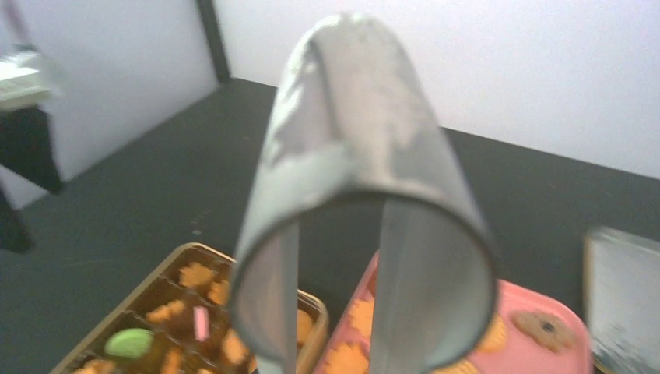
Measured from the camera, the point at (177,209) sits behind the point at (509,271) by 0.099 m.
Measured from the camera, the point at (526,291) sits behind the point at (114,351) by 0.058 m.
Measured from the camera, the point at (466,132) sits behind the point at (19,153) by 0.333 m.
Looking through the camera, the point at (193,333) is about 0.324 m away.
